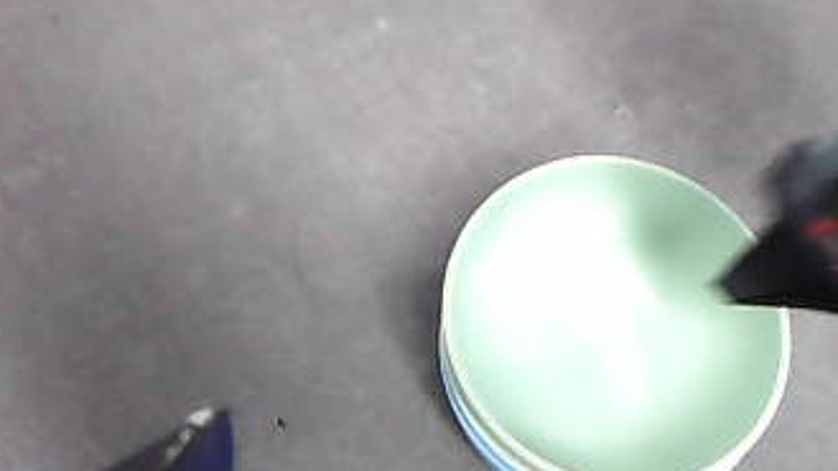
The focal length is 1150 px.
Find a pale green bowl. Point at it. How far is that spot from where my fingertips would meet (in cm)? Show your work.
Where the fingertips would meet: at (570, 446), depth: about 13.3 cm
Pale green bowl: at (599, 357), depth: about 52.2 cm
Ahead = object depth - fingertip depth = 52.2 - 13.3 = 38.9 cm
Right of the fingertips: about 1.3 cm
Down from the fingertips: about 3.9 cm
Distance = sqrt(ahead^2 + right^2 + down^2) = sqrt(38.9^2 + 1.3^2 + 3.9^2) = 39.1 cm
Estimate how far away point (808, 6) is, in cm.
66.8
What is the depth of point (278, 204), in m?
0.55
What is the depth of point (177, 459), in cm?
11.4
